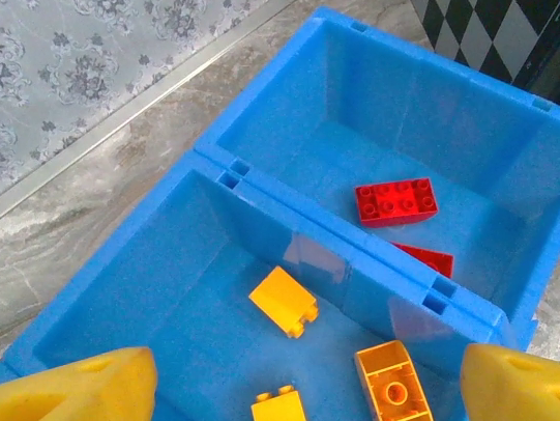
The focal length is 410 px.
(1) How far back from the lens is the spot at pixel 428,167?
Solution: 360 millimeters, roughly.
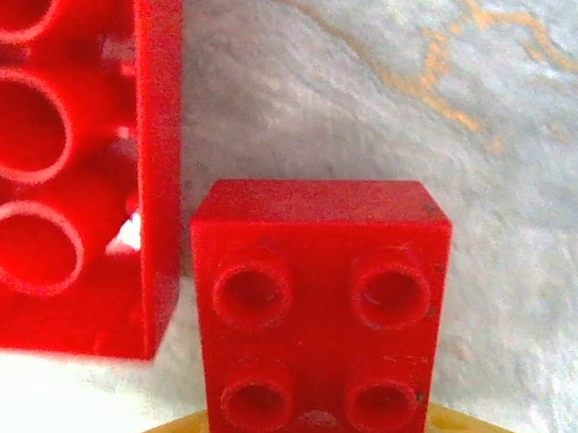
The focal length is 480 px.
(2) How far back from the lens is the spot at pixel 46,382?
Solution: 97 millimeters, roughly.
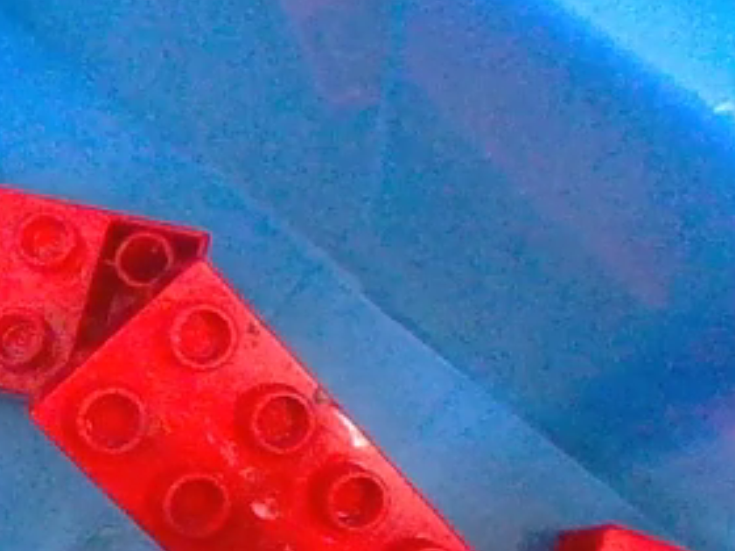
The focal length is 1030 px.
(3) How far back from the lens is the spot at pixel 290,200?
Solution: 170 millimeters, roughly.
